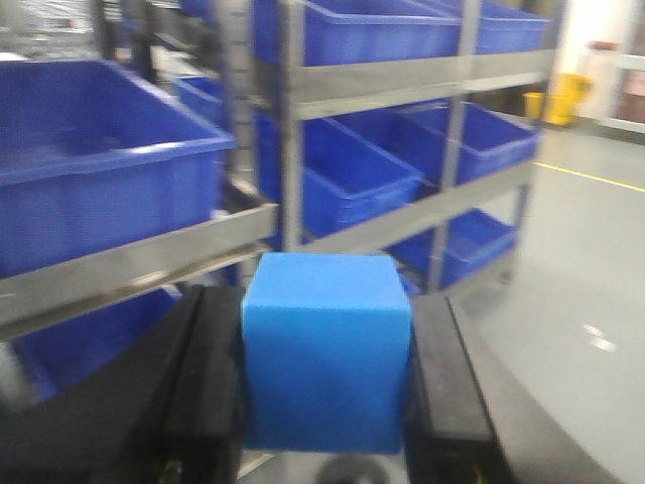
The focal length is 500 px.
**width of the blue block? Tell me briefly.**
It measures about 3.1 cm.

